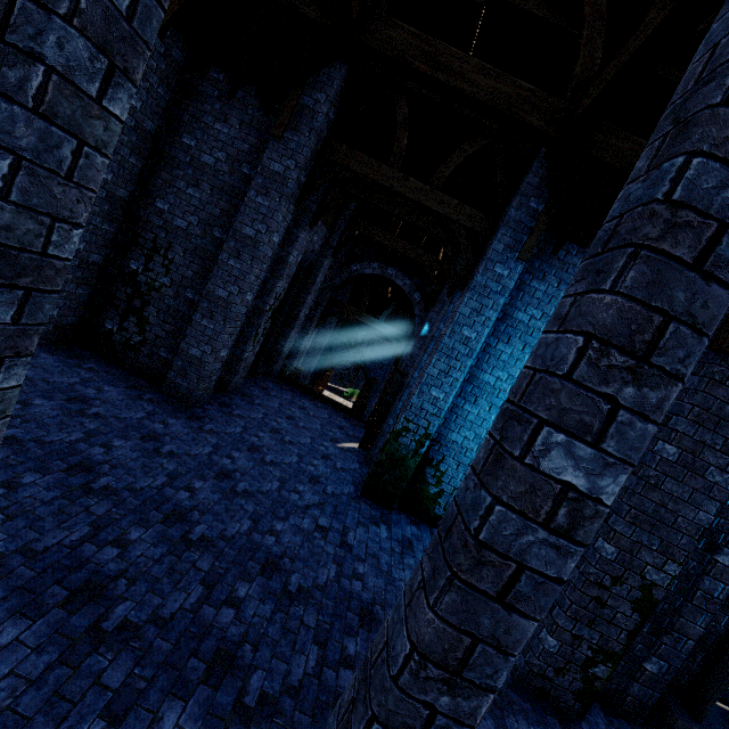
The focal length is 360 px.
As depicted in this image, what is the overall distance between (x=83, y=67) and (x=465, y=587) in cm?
296

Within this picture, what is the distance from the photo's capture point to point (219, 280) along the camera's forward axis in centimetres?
817

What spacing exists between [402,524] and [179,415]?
546 centimetres

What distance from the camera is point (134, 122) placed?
7.51 m

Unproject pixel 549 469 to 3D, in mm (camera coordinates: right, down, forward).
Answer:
(797, 454, 1570)

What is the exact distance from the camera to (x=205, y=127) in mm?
8188

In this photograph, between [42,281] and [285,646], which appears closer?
[42,281]

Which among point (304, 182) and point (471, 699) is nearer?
point (471, 699)

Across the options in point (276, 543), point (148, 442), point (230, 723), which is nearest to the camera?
point (230, 723)

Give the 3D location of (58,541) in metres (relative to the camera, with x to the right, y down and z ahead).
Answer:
(-3.33, 1.93, 3.96)

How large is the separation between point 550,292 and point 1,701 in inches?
374

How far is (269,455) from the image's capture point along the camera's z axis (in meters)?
8.17

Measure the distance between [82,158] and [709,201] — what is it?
2.88 m

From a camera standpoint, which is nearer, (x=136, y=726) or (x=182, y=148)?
(x=136, y=726)

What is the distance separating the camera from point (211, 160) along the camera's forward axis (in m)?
8.24

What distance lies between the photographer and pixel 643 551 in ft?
16.0

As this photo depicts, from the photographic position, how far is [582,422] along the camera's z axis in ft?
5.07

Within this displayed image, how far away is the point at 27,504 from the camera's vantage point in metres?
4.21

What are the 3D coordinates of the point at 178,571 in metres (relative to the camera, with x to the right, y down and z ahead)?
(-2.21, 2.45, 4.32)

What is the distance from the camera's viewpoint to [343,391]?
115 ft

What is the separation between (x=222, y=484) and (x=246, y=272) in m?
4.50

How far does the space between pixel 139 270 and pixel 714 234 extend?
9.90m

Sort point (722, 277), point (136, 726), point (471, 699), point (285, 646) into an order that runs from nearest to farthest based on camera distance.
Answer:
point (722, 277) < point (471, 699) < point (136, 726) < point (285, 646)
